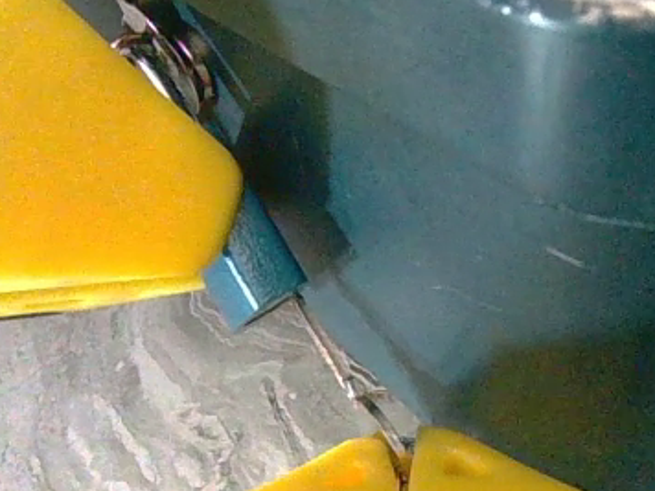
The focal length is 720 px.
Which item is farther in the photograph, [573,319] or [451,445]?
[451,445]

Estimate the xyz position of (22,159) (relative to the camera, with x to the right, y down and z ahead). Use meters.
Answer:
(-0.029, -0.008, 0.072)

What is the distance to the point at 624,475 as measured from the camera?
7.7cm

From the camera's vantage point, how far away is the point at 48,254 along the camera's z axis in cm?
7.6

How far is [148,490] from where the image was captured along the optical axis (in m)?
0.17

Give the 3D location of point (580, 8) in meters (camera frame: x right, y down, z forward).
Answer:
(0.014, -0.013, 0.038)

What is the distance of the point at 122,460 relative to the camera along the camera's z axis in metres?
0.18

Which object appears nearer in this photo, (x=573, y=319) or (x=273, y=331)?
(x=573, y=319)

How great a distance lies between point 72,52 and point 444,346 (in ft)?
0.18

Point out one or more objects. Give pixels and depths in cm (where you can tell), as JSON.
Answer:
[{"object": "thin key", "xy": [352, 387]}, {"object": "padlock", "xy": [256, 280], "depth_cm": 9.4}, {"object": "box", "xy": [576, 129], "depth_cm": 4.2}]

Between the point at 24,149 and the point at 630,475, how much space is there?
7.2 centimetres

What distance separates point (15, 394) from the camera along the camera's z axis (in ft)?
0.67

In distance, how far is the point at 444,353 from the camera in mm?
91

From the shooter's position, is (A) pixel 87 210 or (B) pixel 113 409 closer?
(A) pixel 87 210

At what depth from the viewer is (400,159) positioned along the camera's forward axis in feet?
0.23

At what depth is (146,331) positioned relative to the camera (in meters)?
0.19

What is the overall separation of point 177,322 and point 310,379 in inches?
1.75
